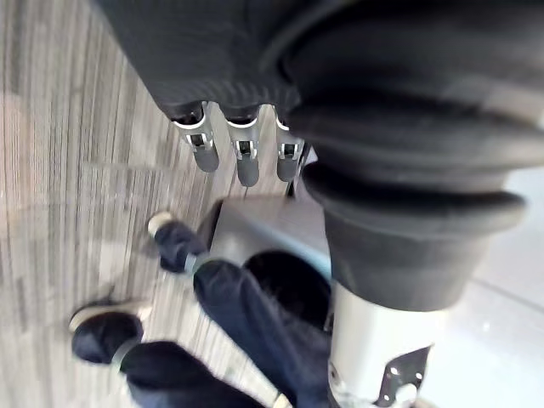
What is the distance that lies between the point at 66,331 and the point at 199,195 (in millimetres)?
561

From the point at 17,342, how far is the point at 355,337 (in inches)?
36.48

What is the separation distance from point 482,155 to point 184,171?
0.87 meters

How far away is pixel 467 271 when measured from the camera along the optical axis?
0.08 metres

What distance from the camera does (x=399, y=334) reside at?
0.10 meters

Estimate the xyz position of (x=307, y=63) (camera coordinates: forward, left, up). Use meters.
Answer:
(0.066, -0.007, 0.038)

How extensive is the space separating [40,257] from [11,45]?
0.46m

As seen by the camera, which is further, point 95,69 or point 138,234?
point 138,234

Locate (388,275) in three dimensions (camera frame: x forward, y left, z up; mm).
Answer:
(76, -32, -19)

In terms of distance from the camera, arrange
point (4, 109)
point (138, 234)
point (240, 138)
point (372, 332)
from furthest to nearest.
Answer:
point (138, 234), point (4, 109), point (240, 138), point (372, 332)

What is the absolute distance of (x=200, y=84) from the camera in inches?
3.50

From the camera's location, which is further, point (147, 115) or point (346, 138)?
point (147, 115)

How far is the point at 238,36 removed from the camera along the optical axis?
70mm

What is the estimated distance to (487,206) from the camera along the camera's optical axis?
0.06 meters

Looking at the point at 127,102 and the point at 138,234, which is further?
the point at 138,234

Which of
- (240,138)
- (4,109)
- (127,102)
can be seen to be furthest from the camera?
(127,102)

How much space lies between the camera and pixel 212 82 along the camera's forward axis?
0.286 feet

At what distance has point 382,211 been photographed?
6.4cm

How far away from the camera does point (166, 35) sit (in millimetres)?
73

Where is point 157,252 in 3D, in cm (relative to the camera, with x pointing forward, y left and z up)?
(90.0, 42.2, -14.0)

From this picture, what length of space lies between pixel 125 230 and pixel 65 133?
1.006 feet

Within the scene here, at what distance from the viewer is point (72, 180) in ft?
2.01

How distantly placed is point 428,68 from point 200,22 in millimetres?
58
